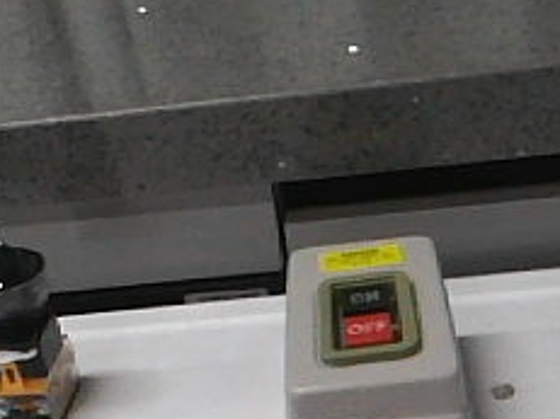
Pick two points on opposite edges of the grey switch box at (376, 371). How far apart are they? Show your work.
Physical size ~ 5.4 cm
Endpoints: (288, 381), (459, 362)
Size in the image = sqrt((459 - 288)**2 + (381 - 362)**2) = 172 px
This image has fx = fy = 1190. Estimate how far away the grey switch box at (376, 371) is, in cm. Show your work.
Distance from the camera = focal length * physical size / size in the image = 1190 * 5.4 / 172 = 37.4 cm
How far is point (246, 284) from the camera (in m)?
0.542
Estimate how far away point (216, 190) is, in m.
0.507
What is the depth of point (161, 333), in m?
0.519
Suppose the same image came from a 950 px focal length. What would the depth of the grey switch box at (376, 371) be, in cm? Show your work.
Distance from the camera = focal length * physical size / size in the image = 950 * 5.4 / 172 = 29.8 cm
